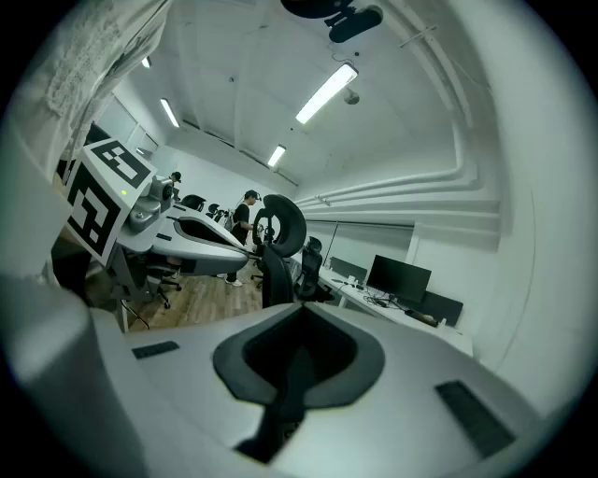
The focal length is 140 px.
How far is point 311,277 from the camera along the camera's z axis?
1895mm

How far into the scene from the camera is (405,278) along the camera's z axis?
119.0 cm

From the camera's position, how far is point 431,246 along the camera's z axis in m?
1.253

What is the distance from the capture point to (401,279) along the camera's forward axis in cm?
122.1
